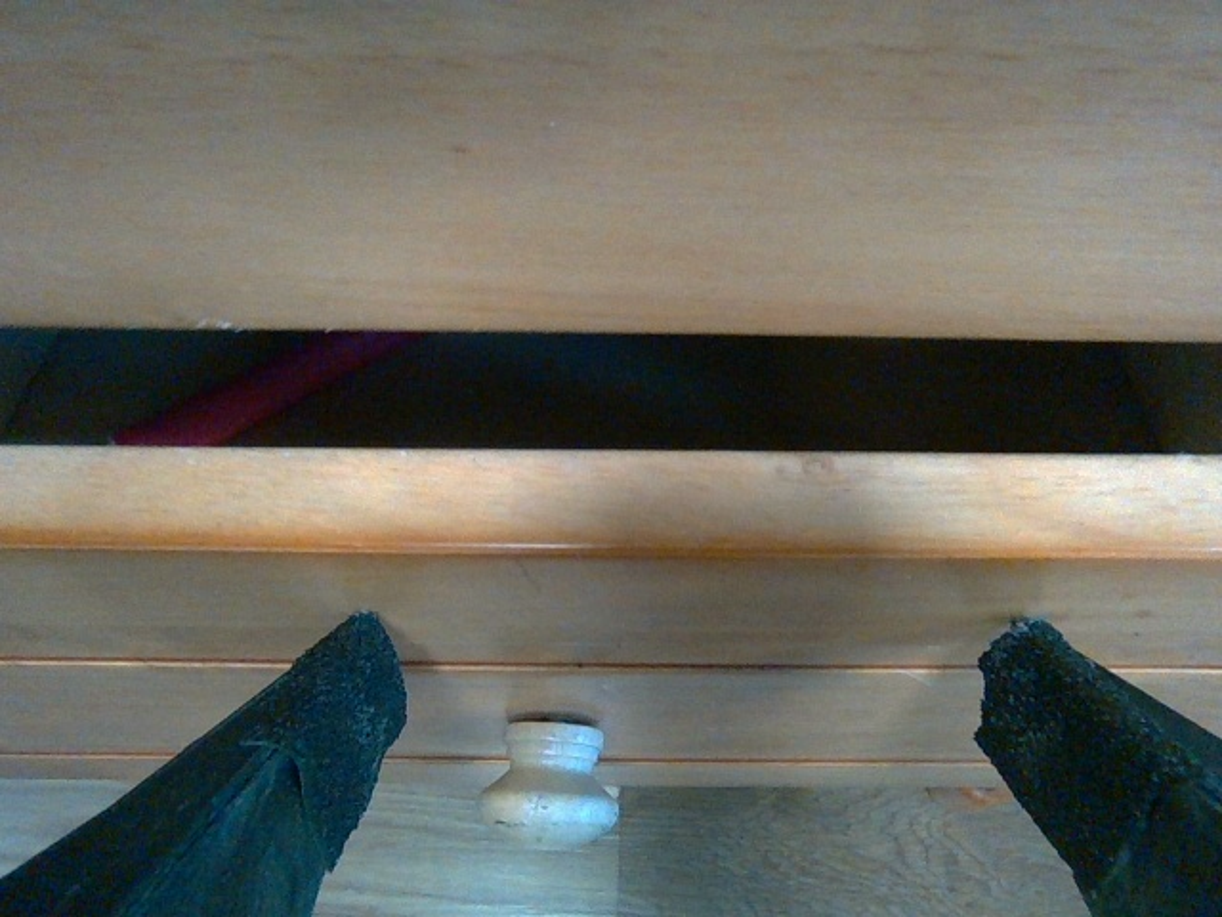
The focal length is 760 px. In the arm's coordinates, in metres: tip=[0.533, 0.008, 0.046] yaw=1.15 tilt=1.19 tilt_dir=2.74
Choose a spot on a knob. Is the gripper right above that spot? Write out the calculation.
Knob: at (548, 780)
Spot straight below the gripper: (671, 638)
Error right in the picture ~ -0.018 m
Error up in the picture ~ -0.010 m
Picture right, in the arm's axes = (cos(yaw), sin(yaw)) = (cos(1.15), sin(1.15)) = (0.408, 0.913)
Picture up, in the arm's axes = (-sin(yaw), cos(yaw)) = (-0.913, 0.408)
Move = error right * picture right + error up * picture up = -0.018 * (0.408, 0.913) + (-0.010) * (-0.913, 0.408) = (0.002, -0.021) m
New position = tip + move = (0.533, 0.008) + (0.002, -0.021) = (0.535, -0.013) m
Length of the move = sqrt(0.002**2 + (-0.021)**2) = 0.021 m
Lined up (within 0.02 m)? 0.021 >= 0.02, so no
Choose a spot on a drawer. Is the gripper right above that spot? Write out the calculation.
Drawer: at (611, 501)
Spot straight below the gripper: (671, 638)
Error right in the picture ~ -0.007 m
Error up in the picture ~ 0.000 m
Picture right, in the arm's axes = (cos(yaw), sin(yaw)) = (cos(1.15), sin(1.15)) = (0.408, 0.913)
Picture up, in the arm's axes = (-sin(yaw), cos(yaw)) = (-0.913, 0.408)
Move = error right * picture right + error up * picture up = -0.007 * (0.408, 0.913) + 0.000 * (-0.913, 0.408) = (-0.003, -0.006) m
New position = tip + move = (0.533, 0.008) + (-0.003, -0.006) = (0.530, 0.002) m
Length of the move = sqrt((-0.003)**2 + (-0.006)**2) = 0.007 m
Lined up (within 0.02 m)? 0.007 < 0.02, so yes
